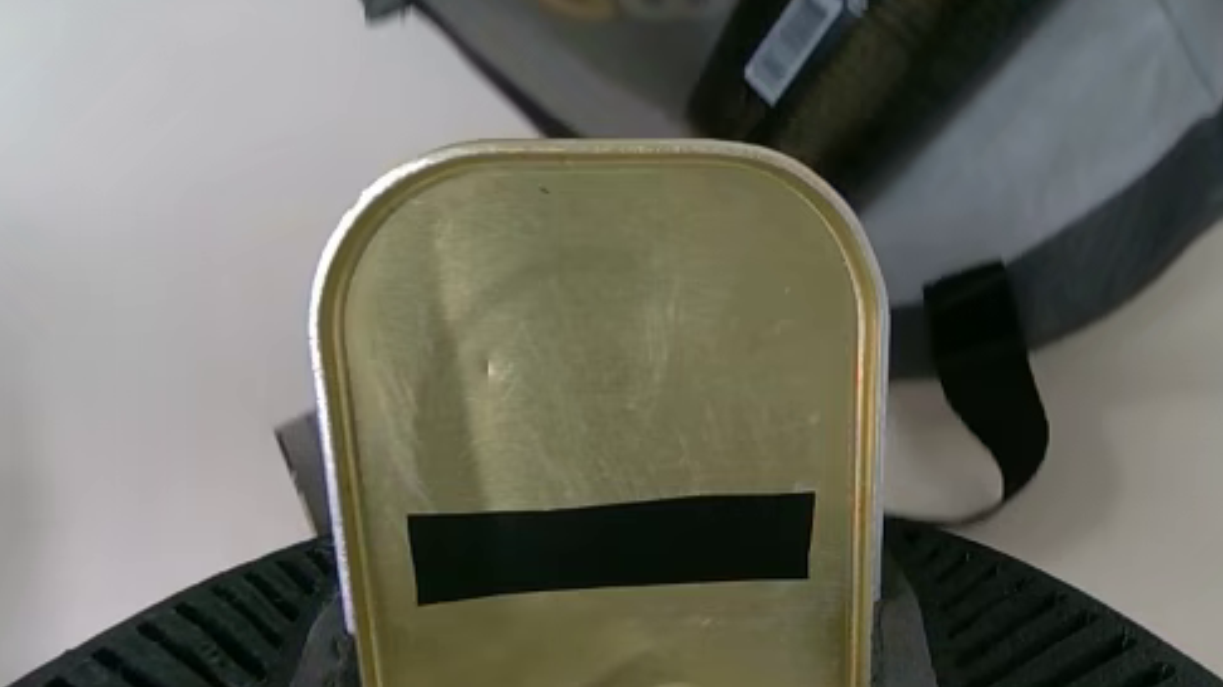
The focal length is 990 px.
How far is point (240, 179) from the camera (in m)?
0.371
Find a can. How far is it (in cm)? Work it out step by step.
Location: (602, 353)
Endpoints: (343, 583), (874, 583)
Size in the image = 874 − 343 = 531 px
Real size ≈ 5.4 cm
Depth = focal length × real size ÷ size in the image = 990 × 5.4 ÷ 531 = 10.1 cm
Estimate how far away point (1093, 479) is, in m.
0.297
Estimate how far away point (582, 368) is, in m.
0.098
